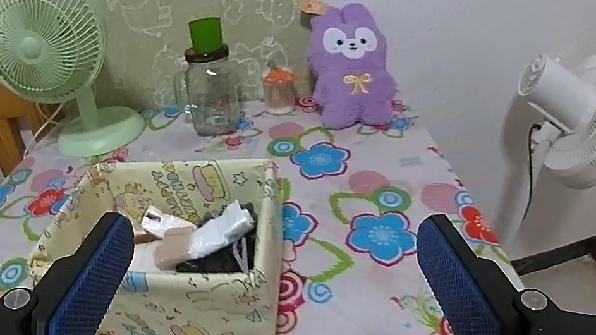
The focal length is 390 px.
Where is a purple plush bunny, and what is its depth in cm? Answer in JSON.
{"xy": [346, 51], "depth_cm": 61.5}
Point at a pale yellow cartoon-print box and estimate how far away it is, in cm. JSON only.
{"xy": [163, 308], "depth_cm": 25.5}
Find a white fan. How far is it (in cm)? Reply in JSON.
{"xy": [591, 105], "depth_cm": 54.8}
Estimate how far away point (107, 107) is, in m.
0.766
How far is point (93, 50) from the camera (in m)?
0.522
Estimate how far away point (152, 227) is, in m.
0.322
